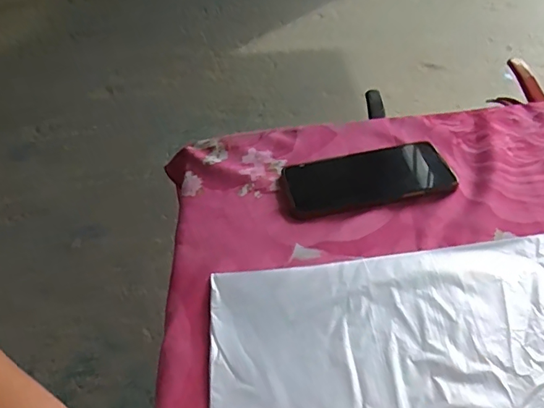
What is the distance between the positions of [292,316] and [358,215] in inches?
4.79

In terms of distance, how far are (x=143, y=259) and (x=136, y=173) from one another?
22.0cm

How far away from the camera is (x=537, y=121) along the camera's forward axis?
0.526 meters

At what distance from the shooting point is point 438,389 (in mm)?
334

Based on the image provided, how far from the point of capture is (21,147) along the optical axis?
1.294 m

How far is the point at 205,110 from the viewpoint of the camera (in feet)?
5.207

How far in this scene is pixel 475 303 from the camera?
37.7cm

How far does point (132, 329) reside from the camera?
1.062 metres

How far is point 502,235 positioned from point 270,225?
0.671ft

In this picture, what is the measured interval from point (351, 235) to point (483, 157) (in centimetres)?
17.1

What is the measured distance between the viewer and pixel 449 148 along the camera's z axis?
0.513 metres

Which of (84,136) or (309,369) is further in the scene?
(84,136)

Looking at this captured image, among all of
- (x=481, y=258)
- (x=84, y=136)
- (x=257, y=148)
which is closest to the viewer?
(x=481, y=258)

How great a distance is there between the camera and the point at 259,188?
496 mm

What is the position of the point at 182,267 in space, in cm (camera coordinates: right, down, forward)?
(-8.0, 5.7, 43.9)

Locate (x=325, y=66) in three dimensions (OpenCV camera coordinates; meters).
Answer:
(0.160, -0.412, 1.465)

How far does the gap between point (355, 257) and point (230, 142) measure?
0.207m

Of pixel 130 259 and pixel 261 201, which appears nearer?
pixel 261 201

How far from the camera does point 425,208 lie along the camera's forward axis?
44.7 centimetres

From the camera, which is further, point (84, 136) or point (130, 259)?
point (84, 136)

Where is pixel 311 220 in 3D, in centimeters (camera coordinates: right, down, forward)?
(3.7, 1.5, 45.5)

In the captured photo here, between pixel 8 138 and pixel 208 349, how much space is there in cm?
113.7

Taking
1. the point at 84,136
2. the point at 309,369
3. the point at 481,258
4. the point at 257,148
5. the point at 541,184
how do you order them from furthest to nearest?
the point at 84,136, the point at 257,148, the point at 541,184, the point at 481,258, the point at 309,369
